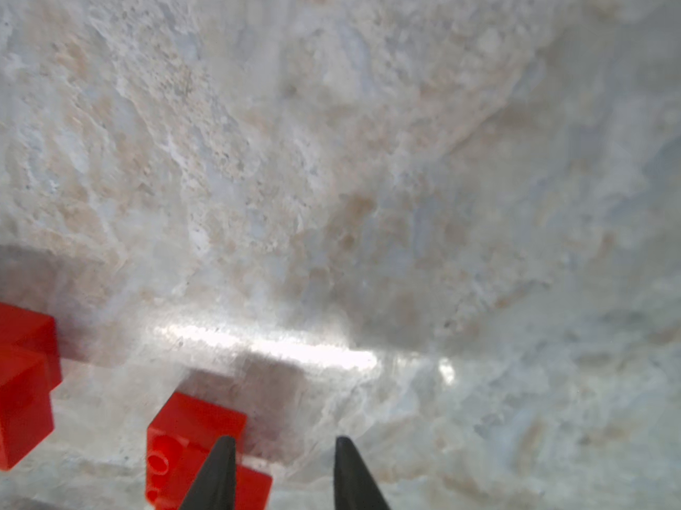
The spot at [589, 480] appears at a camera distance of 13 cm.
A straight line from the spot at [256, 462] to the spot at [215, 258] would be 8 cm long.
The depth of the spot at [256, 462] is 14 cm.
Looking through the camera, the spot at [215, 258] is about 12 cm away.
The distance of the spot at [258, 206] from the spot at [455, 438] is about 10 cm.
